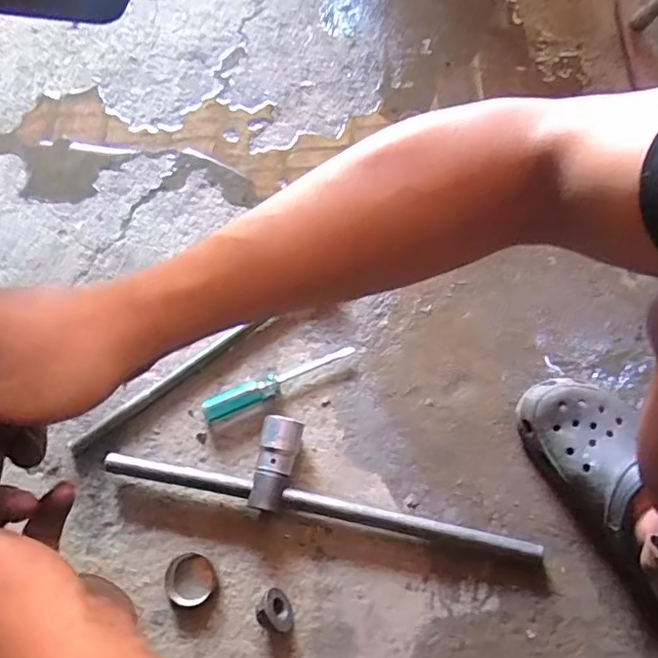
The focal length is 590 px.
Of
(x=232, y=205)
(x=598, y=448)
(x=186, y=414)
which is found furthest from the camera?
(x=232, y=205)

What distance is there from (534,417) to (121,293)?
485 mm

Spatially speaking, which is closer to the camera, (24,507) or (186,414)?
(24,507)

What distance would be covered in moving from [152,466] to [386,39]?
2.225 feet

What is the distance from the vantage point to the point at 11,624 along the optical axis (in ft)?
0.681

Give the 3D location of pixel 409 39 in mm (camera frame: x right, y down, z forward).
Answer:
(119, -428, 862)

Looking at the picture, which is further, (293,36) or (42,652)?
(293,36)

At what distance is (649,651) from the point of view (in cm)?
57.0

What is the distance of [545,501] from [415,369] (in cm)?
20.0

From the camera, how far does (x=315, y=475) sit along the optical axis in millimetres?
640

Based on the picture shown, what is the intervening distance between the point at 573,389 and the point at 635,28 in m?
0.592

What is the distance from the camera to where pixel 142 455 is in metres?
0.637

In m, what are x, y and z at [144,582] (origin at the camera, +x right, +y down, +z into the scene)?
(-0.190, 0.260, 0.605)

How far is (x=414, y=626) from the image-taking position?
0.589 meters

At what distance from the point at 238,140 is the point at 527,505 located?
0.593 metres

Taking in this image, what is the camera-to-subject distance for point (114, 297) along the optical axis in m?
0.265

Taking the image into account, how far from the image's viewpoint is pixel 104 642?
0.724 ft

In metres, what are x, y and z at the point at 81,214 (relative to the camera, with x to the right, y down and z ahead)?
(-0.320, -0.148, 0.760)

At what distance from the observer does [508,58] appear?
100.1 centimetres

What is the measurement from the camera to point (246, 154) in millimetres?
808

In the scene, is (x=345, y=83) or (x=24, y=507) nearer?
(x=24, y=507)

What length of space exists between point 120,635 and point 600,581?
1.745ft

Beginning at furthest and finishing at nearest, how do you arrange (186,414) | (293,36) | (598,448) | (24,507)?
(293,36) → (186,414) → (598,448) → (24,507)
